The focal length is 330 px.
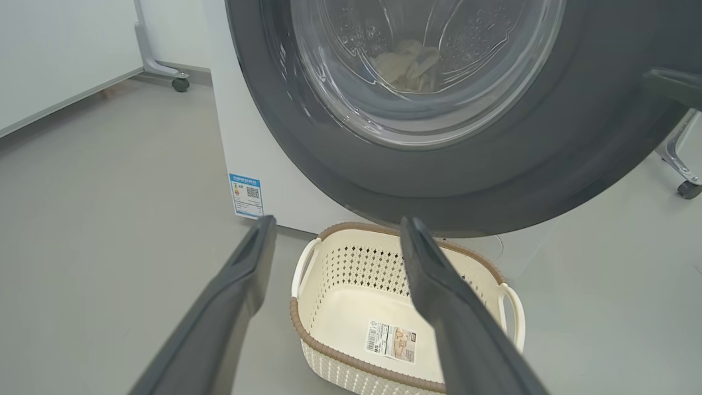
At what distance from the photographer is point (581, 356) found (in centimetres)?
54.9

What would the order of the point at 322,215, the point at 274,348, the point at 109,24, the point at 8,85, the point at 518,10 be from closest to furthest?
the point at 518,10
the point at 274,348
the point at 322,215
the point at 8,85
the point at 109,24

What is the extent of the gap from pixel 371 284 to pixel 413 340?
0.372 ft

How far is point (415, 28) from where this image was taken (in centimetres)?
40.2

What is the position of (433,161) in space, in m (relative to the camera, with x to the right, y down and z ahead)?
(0.109, -0.047, 0.424)

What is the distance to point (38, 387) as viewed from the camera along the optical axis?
0.437 meters

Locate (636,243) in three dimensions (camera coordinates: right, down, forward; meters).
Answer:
(0.669, 0.108, 0.766)

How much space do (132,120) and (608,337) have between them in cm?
136.3

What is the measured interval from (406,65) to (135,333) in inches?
23.27

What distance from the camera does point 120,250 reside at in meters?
0.630

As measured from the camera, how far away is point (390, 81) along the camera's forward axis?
44.7 cm

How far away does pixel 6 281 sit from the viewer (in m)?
0.553

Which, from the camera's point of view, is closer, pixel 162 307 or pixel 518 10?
pixel 518 10

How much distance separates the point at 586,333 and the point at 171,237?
812 millimetres

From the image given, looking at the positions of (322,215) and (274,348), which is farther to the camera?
(322,215)

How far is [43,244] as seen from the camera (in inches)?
24.47

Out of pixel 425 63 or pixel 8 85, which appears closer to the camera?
pixel 425 63

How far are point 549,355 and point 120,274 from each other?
0.770 m

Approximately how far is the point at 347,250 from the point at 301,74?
11.70 inches

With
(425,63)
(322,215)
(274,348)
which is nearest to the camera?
(425,63)

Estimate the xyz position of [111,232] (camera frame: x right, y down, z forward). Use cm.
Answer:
(-51.7, 7.7, 66.4)

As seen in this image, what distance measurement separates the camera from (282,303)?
1.880ft

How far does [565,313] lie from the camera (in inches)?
23.90
